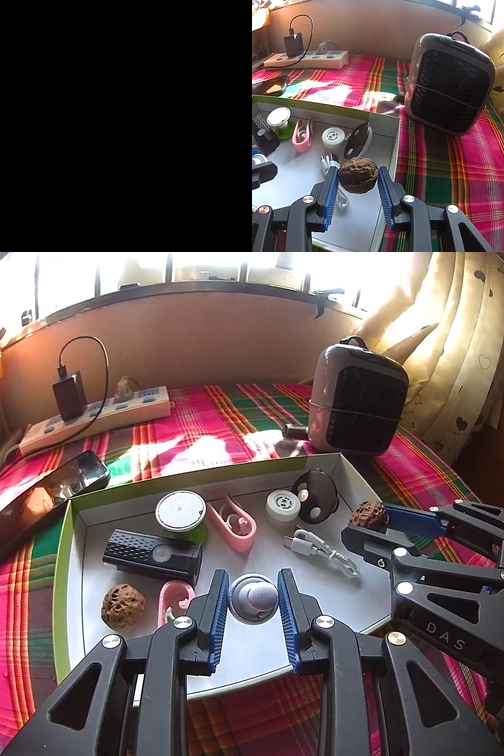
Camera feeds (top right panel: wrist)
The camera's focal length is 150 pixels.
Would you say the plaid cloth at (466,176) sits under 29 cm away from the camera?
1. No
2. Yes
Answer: 2
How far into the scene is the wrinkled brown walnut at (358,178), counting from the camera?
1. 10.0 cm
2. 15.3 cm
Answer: 1
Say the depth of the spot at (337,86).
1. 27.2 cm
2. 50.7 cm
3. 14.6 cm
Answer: 1
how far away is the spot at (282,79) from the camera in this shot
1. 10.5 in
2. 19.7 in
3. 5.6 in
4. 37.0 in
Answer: 1
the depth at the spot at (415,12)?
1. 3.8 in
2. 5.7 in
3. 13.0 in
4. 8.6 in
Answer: 3
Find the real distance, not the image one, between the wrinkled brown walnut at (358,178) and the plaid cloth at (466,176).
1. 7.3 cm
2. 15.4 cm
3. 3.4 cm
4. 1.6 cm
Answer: 2
